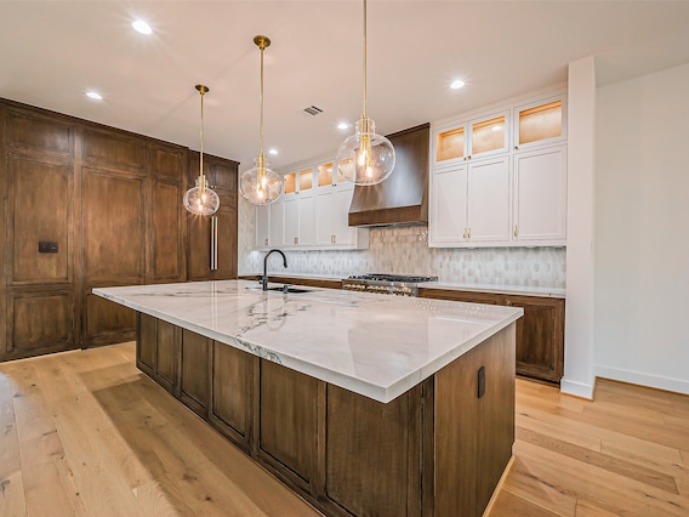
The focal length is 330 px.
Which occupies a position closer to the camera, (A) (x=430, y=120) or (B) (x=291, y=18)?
(B) (x=291, y=18)

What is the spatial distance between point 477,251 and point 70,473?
13.0 feet

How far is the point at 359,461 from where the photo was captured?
4.19ft

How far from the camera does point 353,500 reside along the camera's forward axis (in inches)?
51.4

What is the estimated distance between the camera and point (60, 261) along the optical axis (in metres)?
3.85

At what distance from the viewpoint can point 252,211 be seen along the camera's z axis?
6.67 meters

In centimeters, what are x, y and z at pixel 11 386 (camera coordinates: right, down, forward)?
(-296, 114, 289)

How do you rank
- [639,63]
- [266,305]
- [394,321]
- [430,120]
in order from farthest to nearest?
[430,120]
[639,63]
[266,305]
[394,321]

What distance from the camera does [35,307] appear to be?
145 inches

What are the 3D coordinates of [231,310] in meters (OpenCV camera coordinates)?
(-0.62, 0.28, 1.80)

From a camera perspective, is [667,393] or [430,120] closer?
[667,393]

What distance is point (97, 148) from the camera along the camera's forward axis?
4.12m

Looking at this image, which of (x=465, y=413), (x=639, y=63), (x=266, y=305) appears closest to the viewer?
(x=465, y=413)

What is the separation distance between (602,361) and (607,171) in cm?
183

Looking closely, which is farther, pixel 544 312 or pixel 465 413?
pixel 544 312

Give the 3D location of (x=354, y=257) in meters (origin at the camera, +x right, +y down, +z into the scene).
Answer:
(0.16, -0.01, 5.46)

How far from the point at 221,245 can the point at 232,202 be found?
807 millimetres

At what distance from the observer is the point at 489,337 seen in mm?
1505

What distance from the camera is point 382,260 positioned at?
16.4 ft

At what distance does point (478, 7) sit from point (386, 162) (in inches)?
46.1

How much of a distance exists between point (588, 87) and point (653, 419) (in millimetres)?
2614

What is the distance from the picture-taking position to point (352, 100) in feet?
11.5

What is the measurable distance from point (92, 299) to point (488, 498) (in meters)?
4.60
